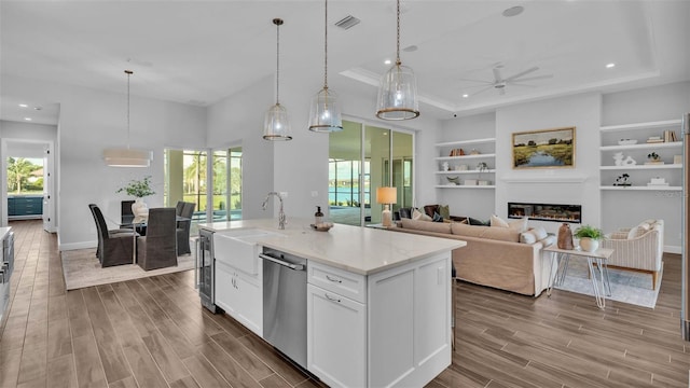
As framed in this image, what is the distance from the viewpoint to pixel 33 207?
460 inches

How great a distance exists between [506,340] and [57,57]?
22.3 feet

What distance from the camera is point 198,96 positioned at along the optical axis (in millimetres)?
6918

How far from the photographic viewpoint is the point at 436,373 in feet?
7.43

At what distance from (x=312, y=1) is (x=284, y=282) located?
9.10 feet

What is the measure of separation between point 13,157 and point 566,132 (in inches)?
659

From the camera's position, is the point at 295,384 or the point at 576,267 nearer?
the point at 295,384

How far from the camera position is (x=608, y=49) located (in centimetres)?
488

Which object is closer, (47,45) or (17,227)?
(47,45)

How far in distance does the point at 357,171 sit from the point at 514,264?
3.99 m

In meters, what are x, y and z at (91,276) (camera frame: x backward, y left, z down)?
(-4.64, 3.55, 1.15)

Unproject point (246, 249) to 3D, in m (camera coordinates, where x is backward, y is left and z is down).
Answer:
(-2.71, 0.81, 0.45)

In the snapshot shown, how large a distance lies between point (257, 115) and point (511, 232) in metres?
4.42

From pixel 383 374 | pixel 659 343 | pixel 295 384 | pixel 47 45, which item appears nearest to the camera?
pixel 383 374

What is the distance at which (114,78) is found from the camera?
582 cm

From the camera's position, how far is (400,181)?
8391 millimetres

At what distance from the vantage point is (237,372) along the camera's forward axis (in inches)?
92.3

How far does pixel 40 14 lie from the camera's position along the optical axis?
367 cm

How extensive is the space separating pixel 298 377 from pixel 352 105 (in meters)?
5.28

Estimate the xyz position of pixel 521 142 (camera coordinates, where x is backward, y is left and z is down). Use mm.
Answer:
(-7645, -4060, -1179)

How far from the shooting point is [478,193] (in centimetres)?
877

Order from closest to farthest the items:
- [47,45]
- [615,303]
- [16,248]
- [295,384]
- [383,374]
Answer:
[383,374] < [295,384] < [615,303] < [47,45] < [16,248]

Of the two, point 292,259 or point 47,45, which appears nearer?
point 292,259
